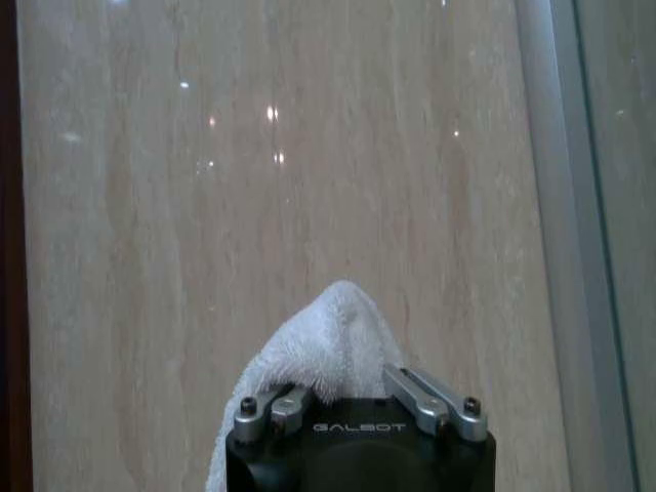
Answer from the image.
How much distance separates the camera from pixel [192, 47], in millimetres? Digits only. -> 299
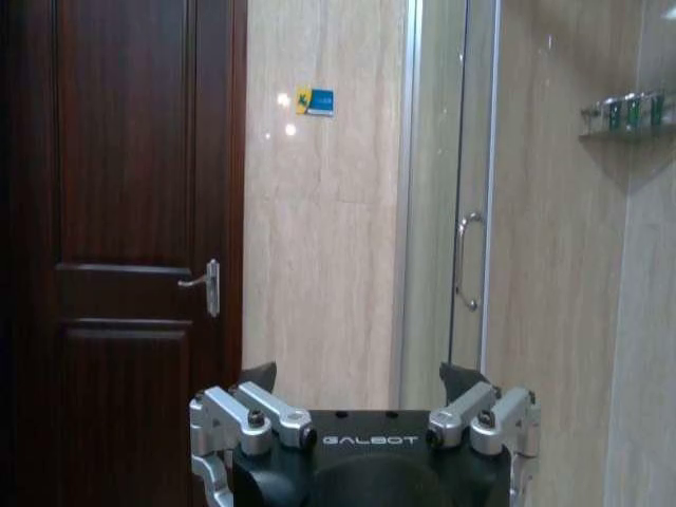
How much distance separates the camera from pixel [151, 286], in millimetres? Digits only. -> 1165
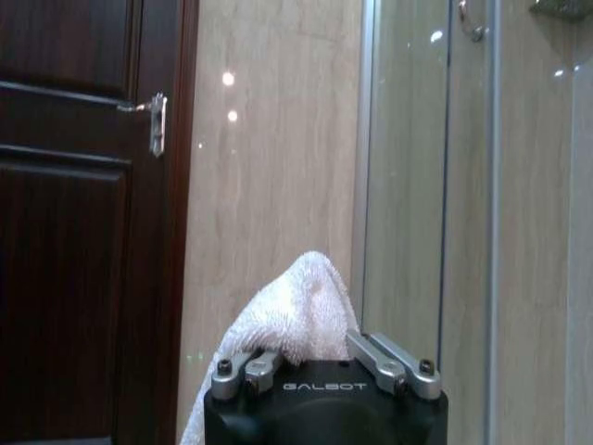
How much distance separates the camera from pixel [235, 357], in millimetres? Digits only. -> 140
